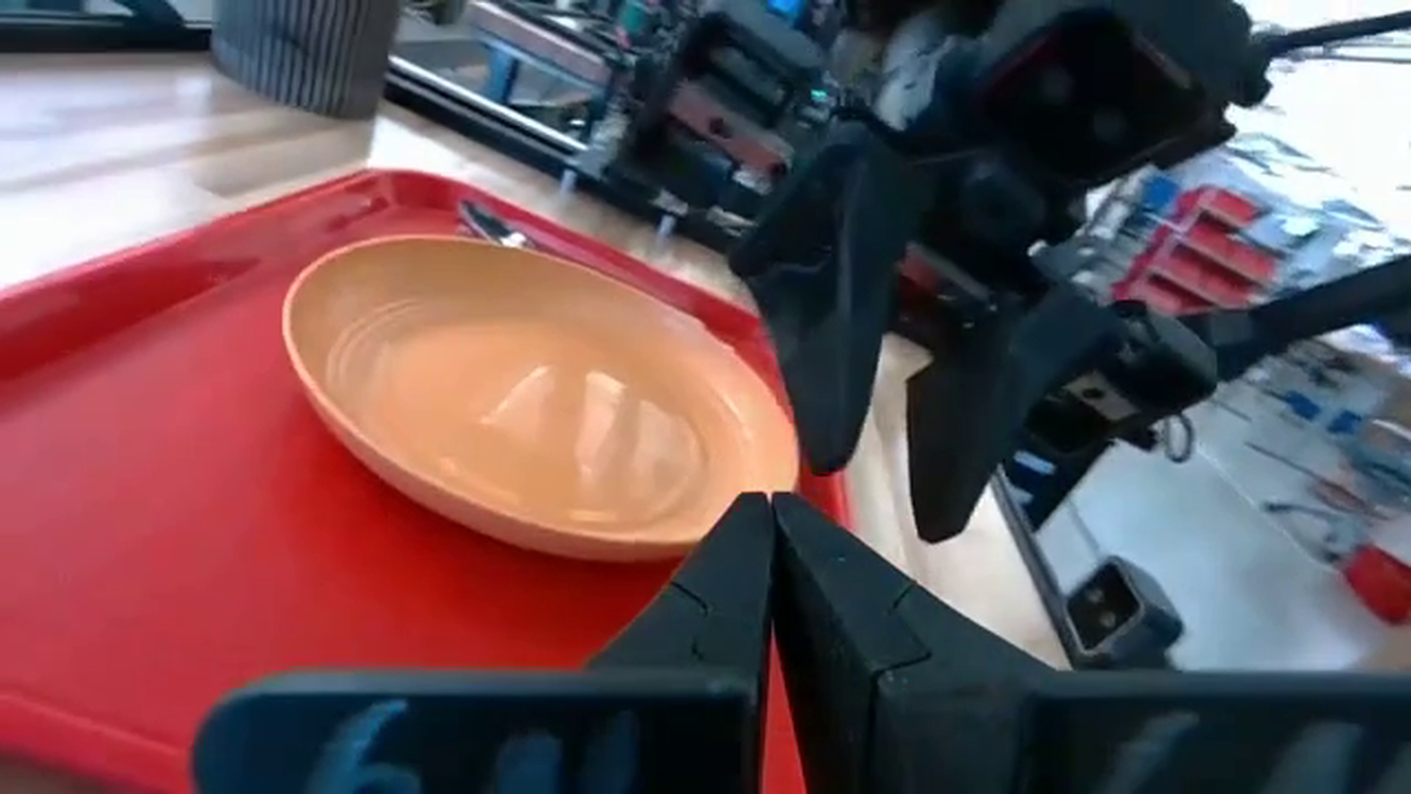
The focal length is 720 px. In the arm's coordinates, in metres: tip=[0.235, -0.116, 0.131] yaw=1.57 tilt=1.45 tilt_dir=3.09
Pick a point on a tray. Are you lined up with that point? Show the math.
Tray: at (574, 609)
Where the gripper would land if it went straight down: below the image
Error right in the image ≈ -0.004 m
Error up in the image ≈ 0.110 m
Image right, in the arm's axes = (cos(yaw), sin(yaw)) = (cos(1.57), sin(1.57)) = (0.001, 1.000)
Image up, in the arm's axes = (-sin(yaw), cos(yaw)) = (-1.000, 0.001)
Move = error right × image right + error up × image up = -0.004 × (0.001, 1.000) + 0.110 × (-1.000, 0.001) = (-0.110, -0.004) m
New position = tip + move = (0.235, -0.116) + (-0.110, -0.004) = (0.125, -0.120) m
Distance to move = √((-0.110)² + (-0.004)²) = 0.110 m
Lined up (within 0.02 m)? 0.110 ≥ 0.02, so no
